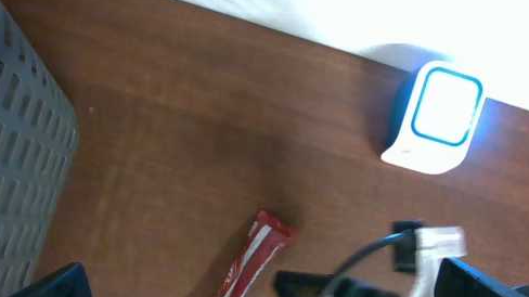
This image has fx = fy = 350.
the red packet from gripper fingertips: 352 millimeters
